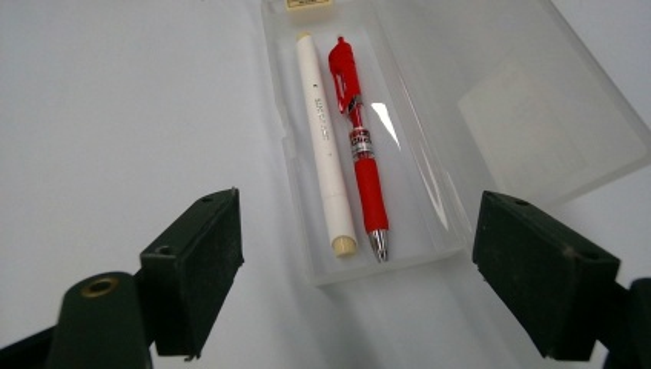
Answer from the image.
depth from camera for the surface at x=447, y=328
about 6 inches
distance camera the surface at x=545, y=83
about 5 inches
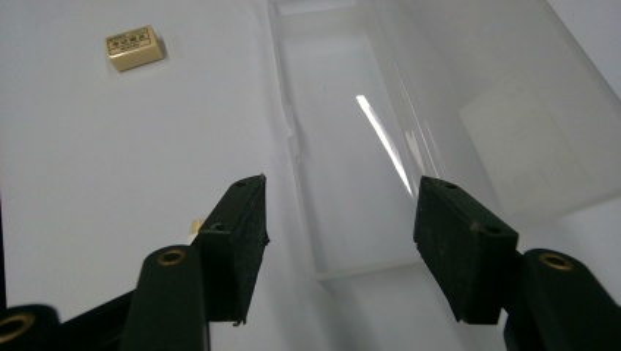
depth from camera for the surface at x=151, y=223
about 7 inches
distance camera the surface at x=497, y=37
about 5 inches
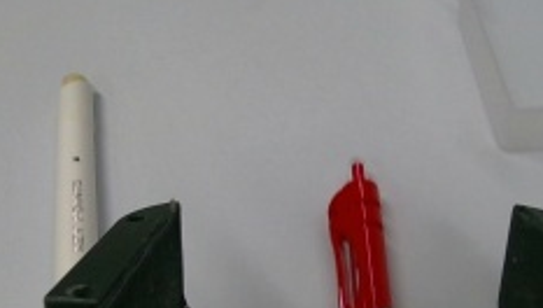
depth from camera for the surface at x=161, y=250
about 3 inches
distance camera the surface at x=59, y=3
about 10 inches
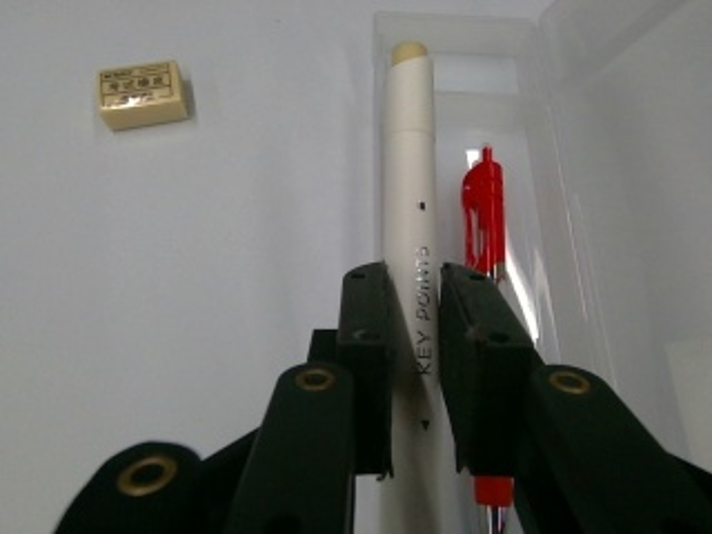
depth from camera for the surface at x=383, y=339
about 3 inches
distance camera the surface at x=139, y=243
about 7 inches
